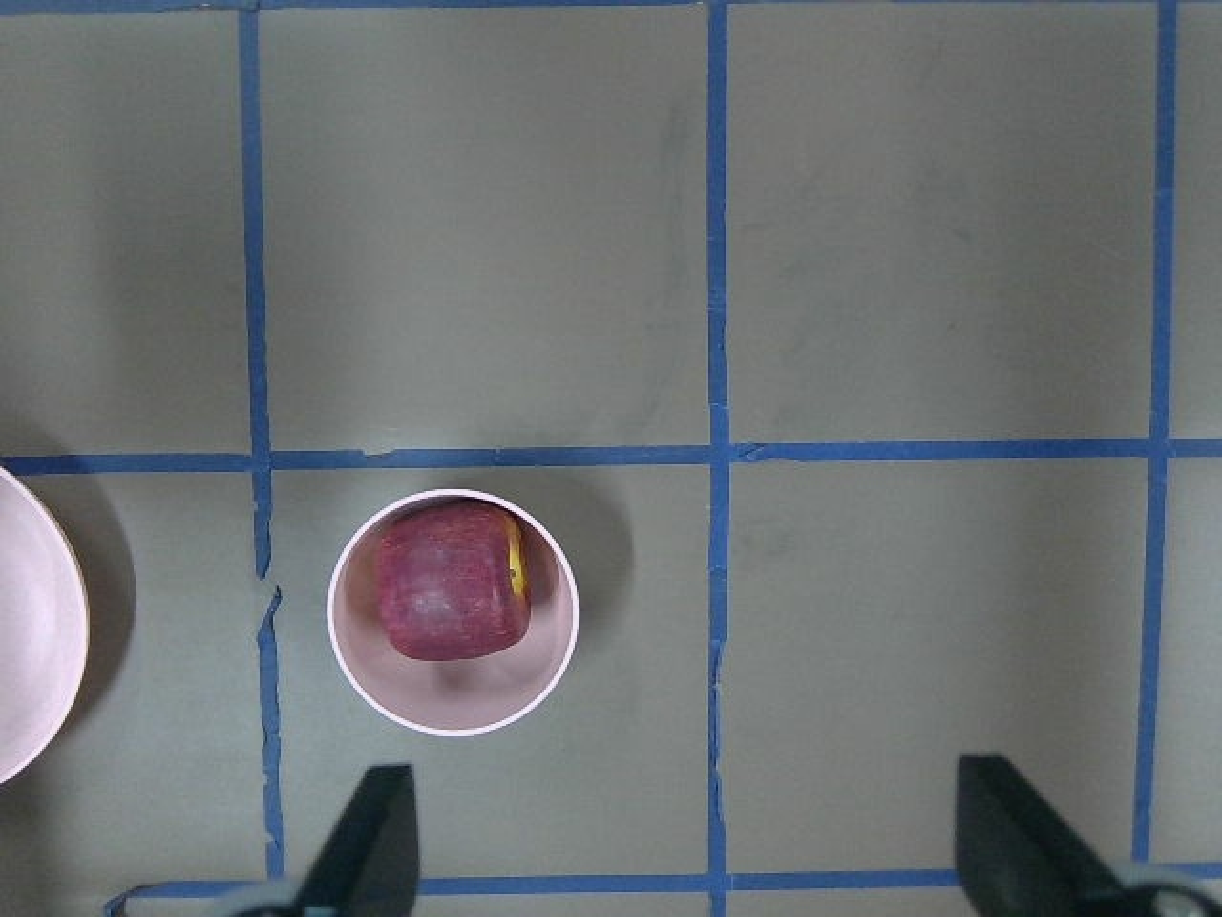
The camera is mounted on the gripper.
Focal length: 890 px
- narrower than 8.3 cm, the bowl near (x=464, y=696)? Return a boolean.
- false
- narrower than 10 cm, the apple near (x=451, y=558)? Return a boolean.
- true
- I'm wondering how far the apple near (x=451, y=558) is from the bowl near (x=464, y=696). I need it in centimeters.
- roughly 8.2 cm
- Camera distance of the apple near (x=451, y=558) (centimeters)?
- That's 41.5 cm.
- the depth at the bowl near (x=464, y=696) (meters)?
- Roughly 0.451 m.
